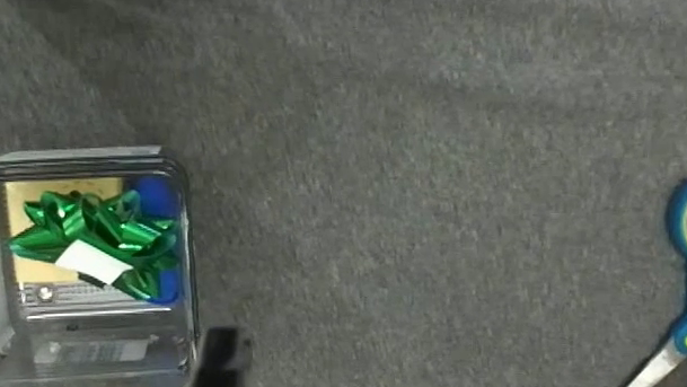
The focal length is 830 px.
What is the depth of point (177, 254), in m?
0.35
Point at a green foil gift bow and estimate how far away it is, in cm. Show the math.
Position in the image: (131, 236)
Edge pixels: (24, 205), (177, 260)
Size in pixels = √((177 − 24)² + (260 − 205)²) = 163 px
True size ≈ 6.6 cm
Distance = focal length × true size ÷ size in pixels = 830 × 6.6 ÷ 163 = 33.6 cm
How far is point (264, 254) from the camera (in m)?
0.45
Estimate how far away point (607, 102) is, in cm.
44.2
